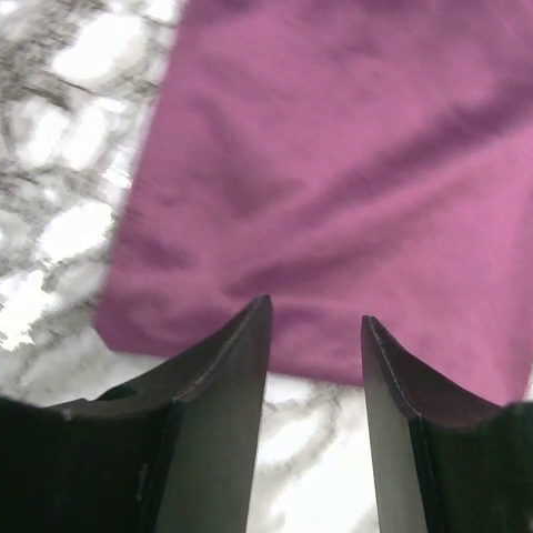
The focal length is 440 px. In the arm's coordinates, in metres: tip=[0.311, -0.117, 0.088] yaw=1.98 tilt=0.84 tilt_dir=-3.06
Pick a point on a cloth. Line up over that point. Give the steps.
Cloth: at (354, 158)
Spot straight below the gripper: (274, 300)
Gap right in the picture ≈ 0.042 m
Gap up in the picture ≈ 0.068 m
Picture right, in the arm's axes = (cos(yaw), sin(yaw)) = (cos(1.98), sin(1.98)) = (-0.398, 0.917)
Picture up, in the arm's axes = (-sin(yaw), cos(yaw)) = (-0.917, -0.398)
Move = gap right · picture right + gap up · picture up = 0.042 · (-0.398, 0.917) + 0.068 · (-0.917, -0.398) = (-0.079, 0.011) m
Goal = tip + move = (0.311, -0.117) + (-0.079, 0.011) = (0.232, -0.106) m
Length of the move = √((-0.079)² + 0.011²) = 0.080 m
Lined up before the move (within 0.02 m)? 0.080 ≥ 0.02, so no
